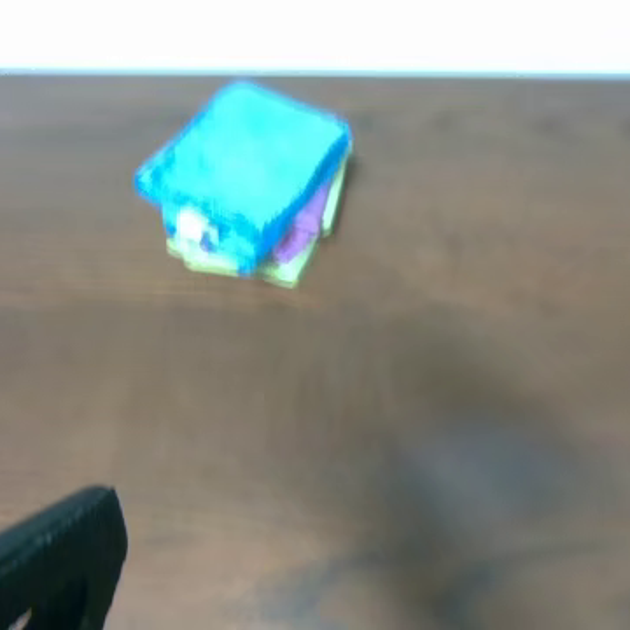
the cloth seen at (254, 156) depth estimate (millimeters):
480
the cloth seen at (254, 156) horizontal side vs hand:
left
